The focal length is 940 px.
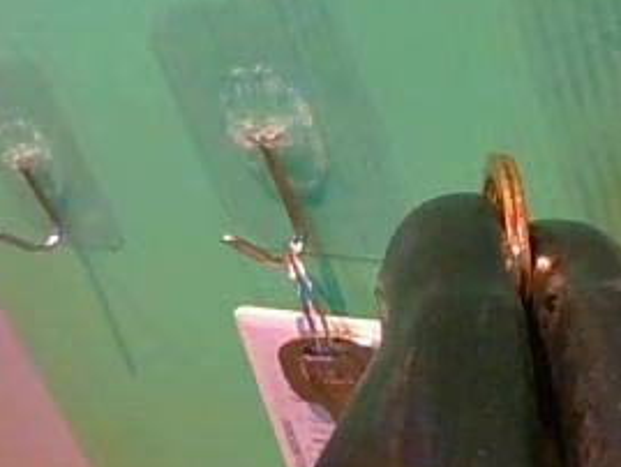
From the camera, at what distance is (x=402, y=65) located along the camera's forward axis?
146 millimetres

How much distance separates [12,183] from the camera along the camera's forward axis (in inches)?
10.49

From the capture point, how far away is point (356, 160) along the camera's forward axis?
0.539 ft

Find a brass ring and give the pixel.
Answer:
(504,199)

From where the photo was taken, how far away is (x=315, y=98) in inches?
6.42

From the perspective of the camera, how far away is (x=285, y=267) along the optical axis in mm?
195

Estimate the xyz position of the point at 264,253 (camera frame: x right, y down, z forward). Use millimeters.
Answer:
(-9, 4, 198)

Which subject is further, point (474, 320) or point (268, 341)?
point (268, 341)

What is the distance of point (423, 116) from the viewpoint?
0.488ft

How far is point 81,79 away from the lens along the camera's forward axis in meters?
0.210

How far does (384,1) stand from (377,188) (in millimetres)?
37

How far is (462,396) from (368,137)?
0.326ft

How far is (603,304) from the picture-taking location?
73mm

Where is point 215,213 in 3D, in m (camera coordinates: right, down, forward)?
(-0.020, -0.004, 0.202)

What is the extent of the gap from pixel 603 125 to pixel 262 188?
0.079 meters

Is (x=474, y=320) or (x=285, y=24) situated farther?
(x=285, y=24)
